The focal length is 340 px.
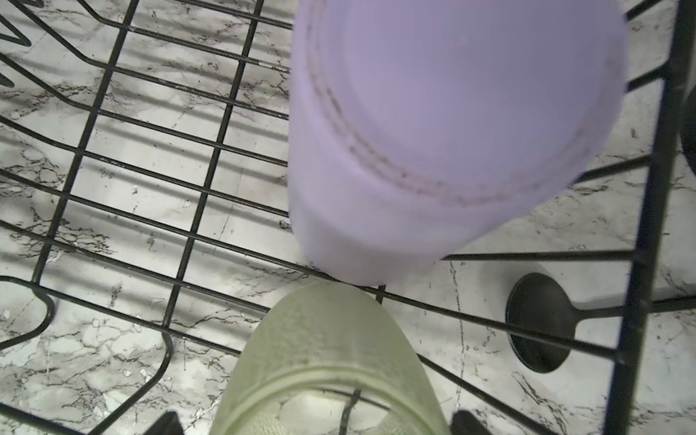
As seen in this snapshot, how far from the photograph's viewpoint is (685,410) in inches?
8.07

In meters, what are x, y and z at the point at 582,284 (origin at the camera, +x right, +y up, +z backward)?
(0.137, -0.038, -0.215)

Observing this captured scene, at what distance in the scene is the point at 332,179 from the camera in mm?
70

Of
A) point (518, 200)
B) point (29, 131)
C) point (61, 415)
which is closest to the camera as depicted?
point (518, 200)

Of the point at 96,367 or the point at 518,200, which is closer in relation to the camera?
the point at 518,200

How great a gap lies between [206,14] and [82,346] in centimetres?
21.6

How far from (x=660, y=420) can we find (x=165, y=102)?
0.343 metres

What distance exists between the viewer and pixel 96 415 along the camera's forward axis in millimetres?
187

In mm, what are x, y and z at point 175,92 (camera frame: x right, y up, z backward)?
(-115, 76, -221)

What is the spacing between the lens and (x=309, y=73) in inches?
2.44

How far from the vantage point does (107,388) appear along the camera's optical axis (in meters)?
0.190

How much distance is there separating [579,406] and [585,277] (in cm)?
6.8

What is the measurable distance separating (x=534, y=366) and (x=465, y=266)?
0.061m

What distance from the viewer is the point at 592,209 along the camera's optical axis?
0.223m

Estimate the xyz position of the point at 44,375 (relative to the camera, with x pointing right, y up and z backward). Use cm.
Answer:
(-18.8, -9.1, -18.9)

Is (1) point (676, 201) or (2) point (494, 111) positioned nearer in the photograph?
(2) point (494, 111)

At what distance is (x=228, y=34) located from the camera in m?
0.231

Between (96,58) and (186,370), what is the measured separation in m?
0.202

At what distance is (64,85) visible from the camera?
0.716 ft

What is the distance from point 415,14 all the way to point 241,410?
8.0 centimetres

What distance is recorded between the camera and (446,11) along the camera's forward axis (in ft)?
0.212

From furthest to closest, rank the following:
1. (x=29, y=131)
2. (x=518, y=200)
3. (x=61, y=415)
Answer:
(x=29, y=131)
(x=61, y=415)
(x=518, y=200)

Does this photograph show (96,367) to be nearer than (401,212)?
No
